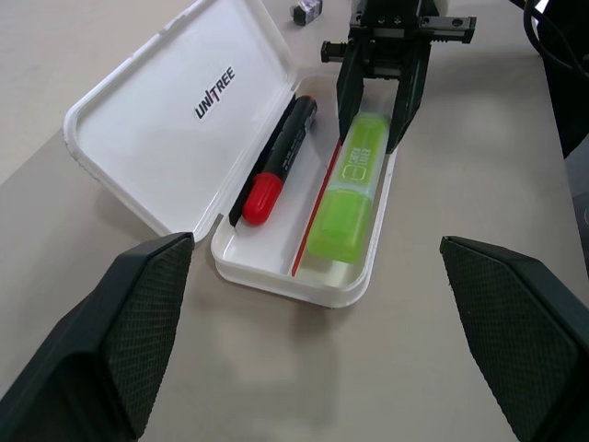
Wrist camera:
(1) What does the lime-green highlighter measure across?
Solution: 3 centimetres.
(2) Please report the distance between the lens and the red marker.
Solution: 23 centimetres.
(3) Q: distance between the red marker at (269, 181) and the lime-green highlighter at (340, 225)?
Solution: 6 centimetres.
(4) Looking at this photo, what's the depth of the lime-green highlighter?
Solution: 19 centimetres.
